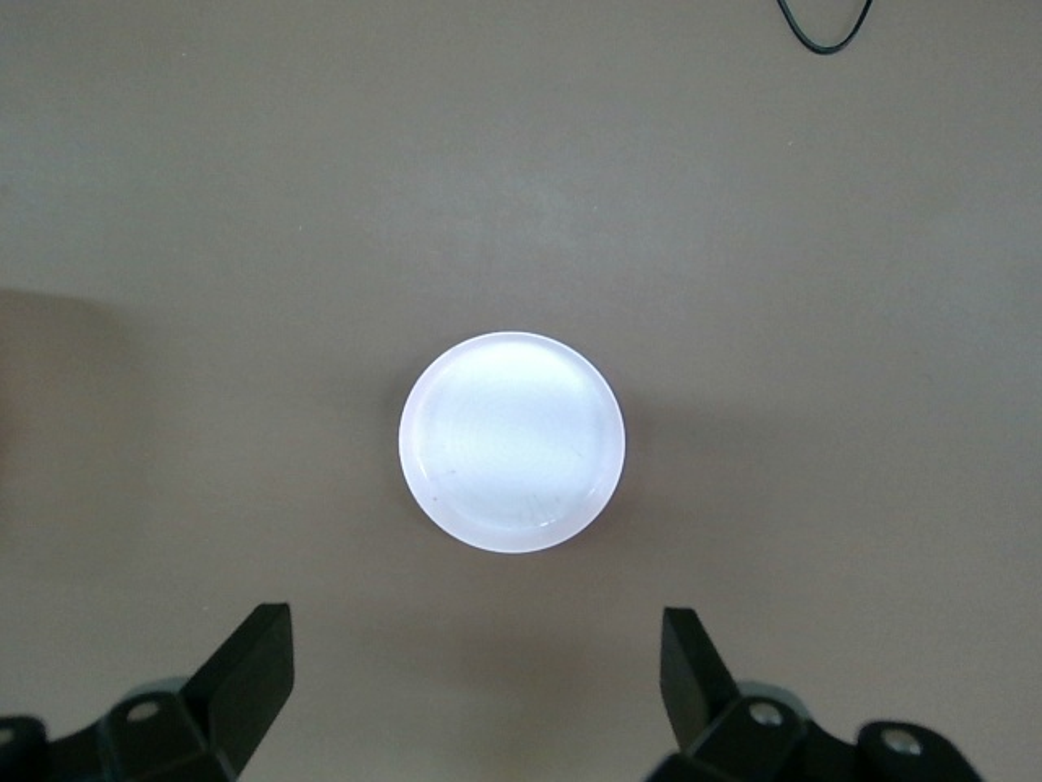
Estimate how far from the lens the white plate is. Answer in cm. Leave out the unit.
53.3
Does the white plate measure wider than 7.9 cm across?
yes
